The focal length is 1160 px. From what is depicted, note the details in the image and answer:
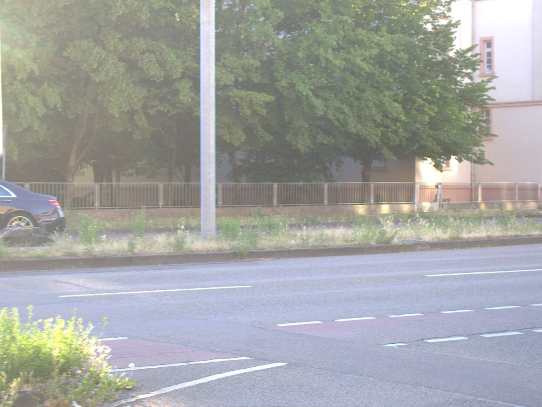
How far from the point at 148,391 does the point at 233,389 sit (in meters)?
0.62

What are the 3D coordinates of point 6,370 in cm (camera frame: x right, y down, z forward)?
(-170, 106, 745)

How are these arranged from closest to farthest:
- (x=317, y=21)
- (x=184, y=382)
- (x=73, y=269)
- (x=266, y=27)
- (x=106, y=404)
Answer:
(x=106, y=404), (x=184, y=382), (x=73, y=269), (x=266, y=27), (x=317, y=21)

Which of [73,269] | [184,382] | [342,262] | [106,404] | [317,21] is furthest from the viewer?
[317,21]

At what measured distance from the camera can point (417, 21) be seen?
44.0 meters

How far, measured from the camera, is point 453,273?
17.1 m

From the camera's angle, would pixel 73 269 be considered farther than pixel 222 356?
Yes

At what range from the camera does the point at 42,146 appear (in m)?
40.0

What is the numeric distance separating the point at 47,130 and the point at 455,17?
784 inches

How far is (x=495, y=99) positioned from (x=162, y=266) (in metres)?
32.8

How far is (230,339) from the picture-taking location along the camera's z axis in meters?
10.7

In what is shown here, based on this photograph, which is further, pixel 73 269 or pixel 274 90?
pixel 274 90

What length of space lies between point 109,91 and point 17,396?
28.5 metres

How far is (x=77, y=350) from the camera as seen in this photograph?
800 centimetres

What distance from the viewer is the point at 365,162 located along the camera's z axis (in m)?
53.8

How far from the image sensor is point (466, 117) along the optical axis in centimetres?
4531

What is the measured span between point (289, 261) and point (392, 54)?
23.2 metres

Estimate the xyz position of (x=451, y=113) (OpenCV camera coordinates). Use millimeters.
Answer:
(6892, -3401, 44427)

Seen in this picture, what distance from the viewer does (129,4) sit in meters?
32.8

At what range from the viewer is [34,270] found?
1682 centimetres

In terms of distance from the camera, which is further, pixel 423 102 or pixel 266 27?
pixel 423 102

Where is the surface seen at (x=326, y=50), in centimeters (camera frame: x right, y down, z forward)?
(182, -499, 3805)

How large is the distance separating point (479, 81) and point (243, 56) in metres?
20.0
